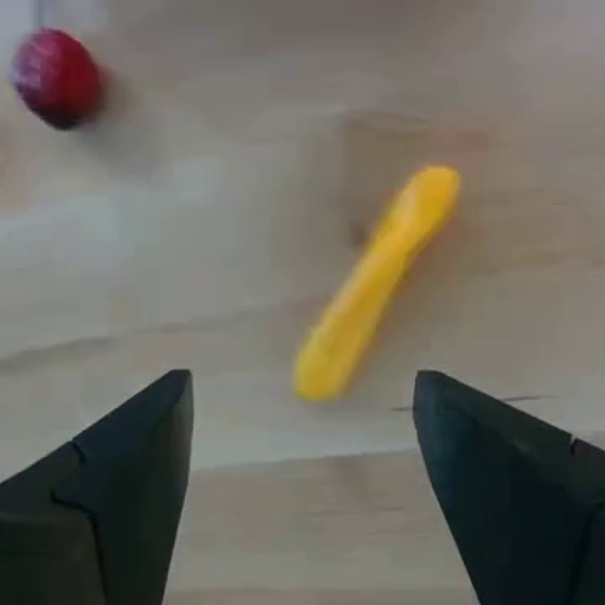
### Which of the dark red berry at (57, 78) or the yellow-orange stick at (420, 212) would a right-to-left scan of the image pass over second?
The dark red berry.

### Drawing a vertical line through the yellow-orange stick at (420, 212), how many of the dark red berry at (57, 78) and the yellow-orange stick at (420, 212) lie strictly to its left in the picture: none or one?
One.

